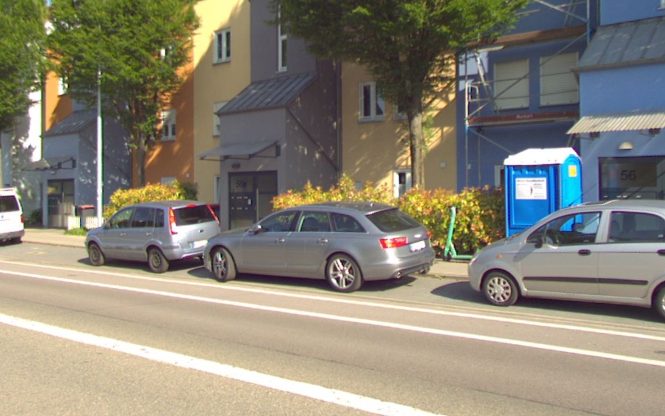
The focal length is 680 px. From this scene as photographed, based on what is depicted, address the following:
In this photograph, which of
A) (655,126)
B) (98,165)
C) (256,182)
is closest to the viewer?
(655,126)

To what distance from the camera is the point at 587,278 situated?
9.50 metres

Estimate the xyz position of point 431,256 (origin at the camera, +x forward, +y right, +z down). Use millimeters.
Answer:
(12036, 1685, 804)

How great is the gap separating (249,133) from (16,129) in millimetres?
15696

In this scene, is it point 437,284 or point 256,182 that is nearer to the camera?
point 437,284

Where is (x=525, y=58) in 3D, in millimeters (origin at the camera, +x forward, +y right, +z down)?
(18180, 5027, -3830)

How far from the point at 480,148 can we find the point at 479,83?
173 centimetres

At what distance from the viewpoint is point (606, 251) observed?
369 inches

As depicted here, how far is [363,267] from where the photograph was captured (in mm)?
11564

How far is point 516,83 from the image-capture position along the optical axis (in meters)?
18.4

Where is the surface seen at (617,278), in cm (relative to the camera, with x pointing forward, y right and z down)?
(934, 371, 88)

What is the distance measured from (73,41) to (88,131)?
6160 mm

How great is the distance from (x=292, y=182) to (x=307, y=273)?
8130 mm

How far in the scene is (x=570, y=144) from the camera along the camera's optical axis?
55.1 ft

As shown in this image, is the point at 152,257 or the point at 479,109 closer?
the point at 152,257

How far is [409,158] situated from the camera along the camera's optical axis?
2034 cm

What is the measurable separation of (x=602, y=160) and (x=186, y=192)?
40.7 feet

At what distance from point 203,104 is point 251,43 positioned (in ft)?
13.4

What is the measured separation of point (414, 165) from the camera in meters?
17.5

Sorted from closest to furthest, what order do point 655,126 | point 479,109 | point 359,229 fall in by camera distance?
1. point 359,229
2. point 655,126
3. point 479,109

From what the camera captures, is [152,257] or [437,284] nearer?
[437,284]

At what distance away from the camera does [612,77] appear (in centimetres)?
1447

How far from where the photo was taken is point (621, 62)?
14.2 metres
